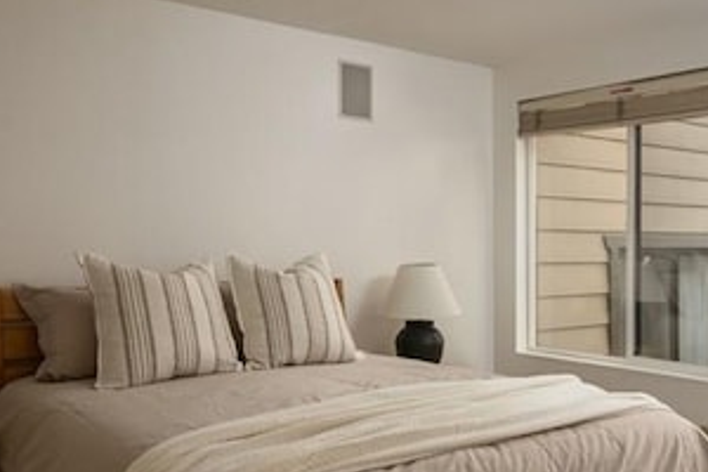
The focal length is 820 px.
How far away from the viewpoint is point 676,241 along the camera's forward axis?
4109 millimetres

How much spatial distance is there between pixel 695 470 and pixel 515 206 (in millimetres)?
2659

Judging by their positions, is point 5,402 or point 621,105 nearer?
point 5,402

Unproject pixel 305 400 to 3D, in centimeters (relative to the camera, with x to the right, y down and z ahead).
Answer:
(-15, 54, 270)

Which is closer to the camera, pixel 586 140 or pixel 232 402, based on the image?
pixel 232 402

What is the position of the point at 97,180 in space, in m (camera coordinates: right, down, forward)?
(-1.07, -0.23, 3.65)

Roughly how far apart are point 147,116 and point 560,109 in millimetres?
2240

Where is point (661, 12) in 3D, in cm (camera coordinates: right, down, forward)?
(146, -105, 373)

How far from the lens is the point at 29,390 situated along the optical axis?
308 cm

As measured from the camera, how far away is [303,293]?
3605 mm

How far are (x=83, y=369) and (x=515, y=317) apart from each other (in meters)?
2.55

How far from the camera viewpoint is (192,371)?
319 cm

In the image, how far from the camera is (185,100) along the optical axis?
3.87 m

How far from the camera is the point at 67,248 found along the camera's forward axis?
11.7ft

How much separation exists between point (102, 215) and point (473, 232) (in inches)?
86.0

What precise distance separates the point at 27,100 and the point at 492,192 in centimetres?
263

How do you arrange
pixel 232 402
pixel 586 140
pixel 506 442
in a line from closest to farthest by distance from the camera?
pixel 506 442, pixel 232 402, pixel 586 140

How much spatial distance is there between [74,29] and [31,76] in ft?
0.89

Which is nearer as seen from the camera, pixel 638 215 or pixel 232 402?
pixel 232 402

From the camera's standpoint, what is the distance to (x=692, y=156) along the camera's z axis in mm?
4023

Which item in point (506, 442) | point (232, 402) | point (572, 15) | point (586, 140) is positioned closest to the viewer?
point (506, 442)

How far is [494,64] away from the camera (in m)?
4.90

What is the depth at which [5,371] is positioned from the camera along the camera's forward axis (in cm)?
336
